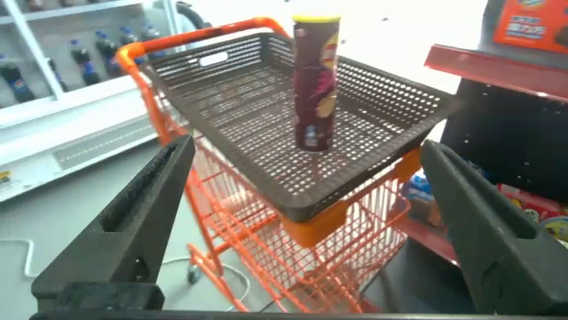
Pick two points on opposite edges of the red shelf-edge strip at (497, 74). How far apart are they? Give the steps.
Actual span ≈ 3.6 cm
Edges: (496, 84), (501, 58)
Span in pixels = sqrt((501 - 496)^2 + (84 - 58)^2) = 26 px
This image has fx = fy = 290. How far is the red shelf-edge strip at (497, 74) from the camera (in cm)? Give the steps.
Depth = focal length * actual span / span in pixels = 290 * 3.6 / 26 = 40.2 cm
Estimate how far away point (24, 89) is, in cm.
102.7
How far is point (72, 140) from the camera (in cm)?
105.5
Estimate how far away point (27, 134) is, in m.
1.026
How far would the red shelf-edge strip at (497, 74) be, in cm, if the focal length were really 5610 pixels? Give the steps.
Depth = focal length * actual span / span in pixels = 5610 * 3.6 / 26 = 776.8 cm
